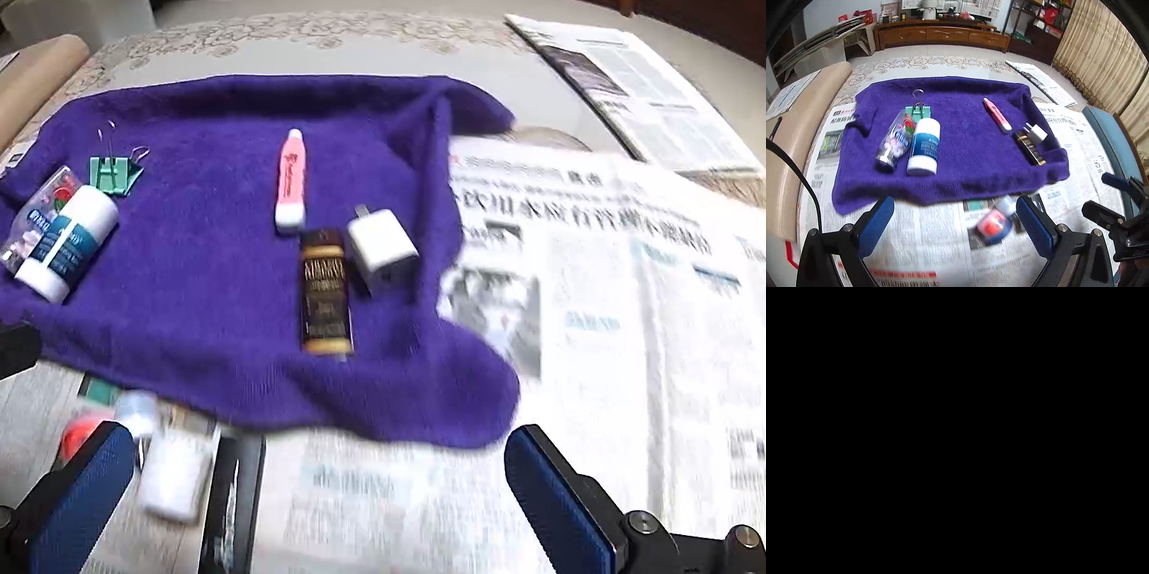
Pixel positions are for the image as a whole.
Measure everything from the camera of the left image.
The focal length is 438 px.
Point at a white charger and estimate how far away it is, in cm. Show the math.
Pixel: (383, 247)
Edges: (353, 260), (405, 232)
Apparent size = √((405 - 353)² + (260 - 232)²) = 59 px
True size ≈ 2.8 cm
Distance = focal length · true size / apparent size = 438 · 2.8 / 59 = 20.8 cm
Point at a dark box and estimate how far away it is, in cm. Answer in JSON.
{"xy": [327, 289], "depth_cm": 20.6}
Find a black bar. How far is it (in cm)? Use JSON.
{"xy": [230, 520], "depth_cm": 16.1}
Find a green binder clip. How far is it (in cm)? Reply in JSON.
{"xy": [115, 173], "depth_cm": 27.8}
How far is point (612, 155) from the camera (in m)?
0.245
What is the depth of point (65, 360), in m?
0.210
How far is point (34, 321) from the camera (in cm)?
20.2
